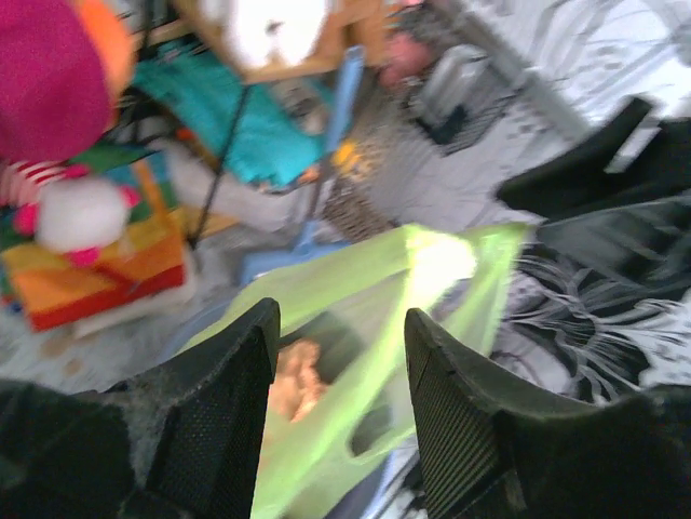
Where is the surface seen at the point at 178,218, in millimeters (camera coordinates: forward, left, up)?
(733, 291, 83)

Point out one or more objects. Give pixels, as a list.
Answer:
- bag (356, 314)

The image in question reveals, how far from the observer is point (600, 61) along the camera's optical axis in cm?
66.0

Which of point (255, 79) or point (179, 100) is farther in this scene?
point (179, 100)

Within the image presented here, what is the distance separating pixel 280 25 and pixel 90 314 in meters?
0.47

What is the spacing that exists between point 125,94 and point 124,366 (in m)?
0.44

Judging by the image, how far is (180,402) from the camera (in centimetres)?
6.3

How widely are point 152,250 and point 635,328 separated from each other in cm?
86.6

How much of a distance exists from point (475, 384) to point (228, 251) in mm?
748

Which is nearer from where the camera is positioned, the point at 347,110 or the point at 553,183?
the point at 553,183

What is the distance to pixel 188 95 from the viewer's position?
608 millimetres

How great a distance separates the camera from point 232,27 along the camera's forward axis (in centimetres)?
48.7

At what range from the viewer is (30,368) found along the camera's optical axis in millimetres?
562

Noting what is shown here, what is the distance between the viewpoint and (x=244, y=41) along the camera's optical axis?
491 millimetres

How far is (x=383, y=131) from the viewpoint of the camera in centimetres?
100.1

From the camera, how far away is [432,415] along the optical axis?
99 millimetres

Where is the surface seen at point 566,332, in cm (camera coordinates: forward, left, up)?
(87.3, -46.3, -13.7)

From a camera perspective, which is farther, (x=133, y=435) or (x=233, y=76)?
(x=233, y=76)
